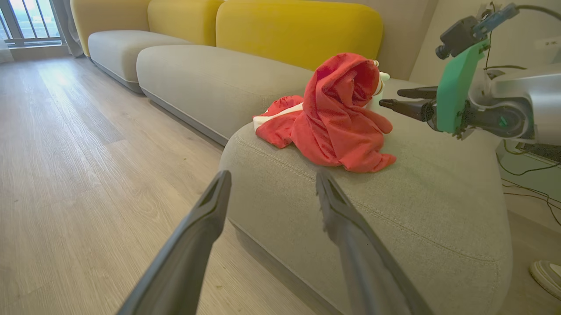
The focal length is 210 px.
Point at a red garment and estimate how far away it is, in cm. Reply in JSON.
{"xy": [334, 129], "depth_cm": 34.1}
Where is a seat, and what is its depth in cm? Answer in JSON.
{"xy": [115, 46], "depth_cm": 150.0}
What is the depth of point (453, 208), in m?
0.315
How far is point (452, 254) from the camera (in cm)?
27.8
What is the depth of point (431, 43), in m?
1.146
